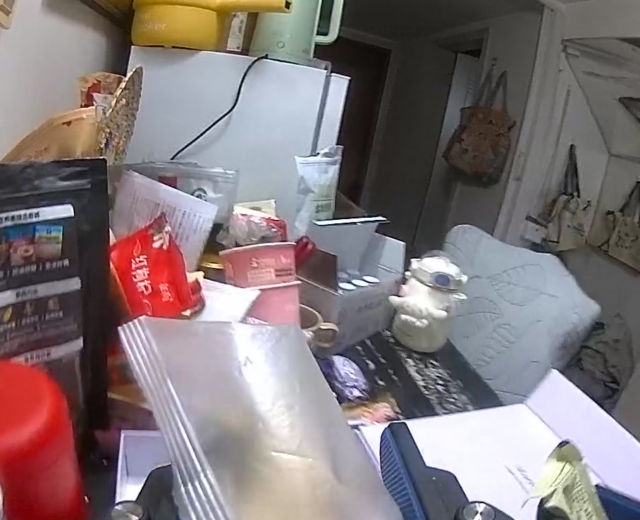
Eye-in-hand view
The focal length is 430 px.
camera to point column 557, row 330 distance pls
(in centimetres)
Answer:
roughly 58.1 centimetres
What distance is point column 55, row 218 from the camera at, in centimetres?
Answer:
roughly 26.7 centimetres
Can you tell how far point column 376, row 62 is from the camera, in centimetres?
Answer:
roughly 365.1 centimetres
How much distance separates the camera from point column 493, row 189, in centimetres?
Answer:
roughly 213.6 centimetres
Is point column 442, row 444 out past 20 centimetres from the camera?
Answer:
yep
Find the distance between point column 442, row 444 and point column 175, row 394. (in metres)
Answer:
roughly 0.360 metres
